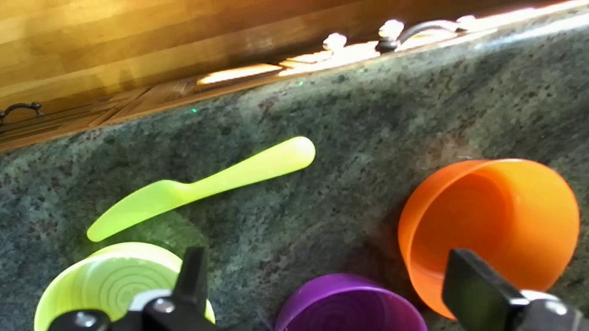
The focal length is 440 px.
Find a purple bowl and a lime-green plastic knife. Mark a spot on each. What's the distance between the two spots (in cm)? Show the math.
Purple bowl: pixel (346, 318), depth ≈ 36.5 cm
Lime-green plastic knife: pixel (287, 157), depth ≈ 30.9 cm
Difference in the image plane ≈ 13.7 cm
Depth difference = 36.5 - 30.9 = 5.6 cm
Distance = √(difference in the image plane² + depth difference²) = √(13.7² + 5.6²) = 14.8 cm
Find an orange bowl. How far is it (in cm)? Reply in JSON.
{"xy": [493, 206], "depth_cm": 34.0}
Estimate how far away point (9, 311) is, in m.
0.340
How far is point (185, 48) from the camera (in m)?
1.144
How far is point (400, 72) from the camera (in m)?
0.302
